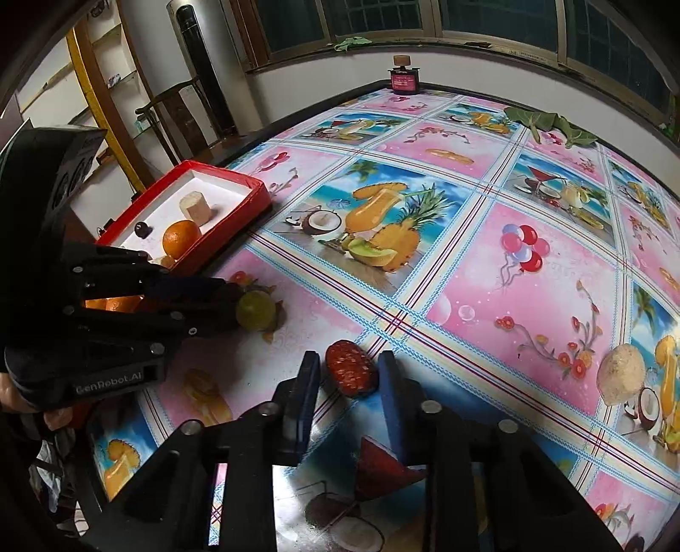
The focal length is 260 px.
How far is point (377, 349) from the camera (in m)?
0.135
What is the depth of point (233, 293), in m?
0.167
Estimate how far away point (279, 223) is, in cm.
21.2
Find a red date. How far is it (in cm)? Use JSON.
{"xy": [352, 374], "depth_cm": 11.3}
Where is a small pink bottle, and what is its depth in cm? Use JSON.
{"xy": [404, 80], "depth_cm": 38.6}
